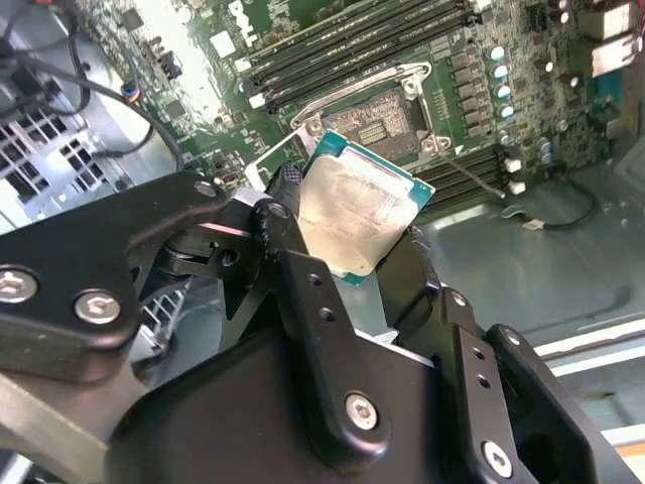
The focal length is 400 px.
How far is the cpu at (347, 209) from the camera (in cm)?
14.9
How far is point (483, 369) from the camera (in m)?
0.088
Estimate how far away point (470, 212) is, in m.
0.326
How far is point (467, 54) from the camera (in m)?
0.260
